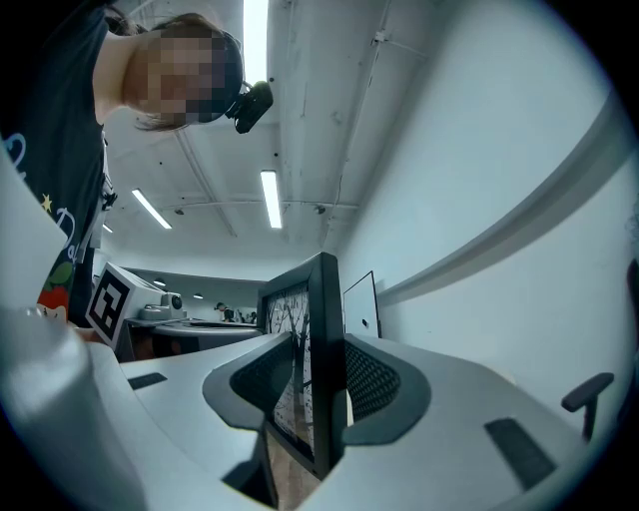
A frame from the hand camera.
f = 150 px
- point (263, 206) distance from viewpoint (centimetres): 254.3
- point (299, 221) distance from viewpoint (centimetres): 288.7
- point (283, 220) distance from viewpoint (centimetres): 286.1
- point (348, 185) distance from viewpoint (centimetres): 200.9
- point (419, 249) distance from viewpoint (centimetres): 104.9
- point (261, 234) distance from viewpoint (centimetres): 344.6
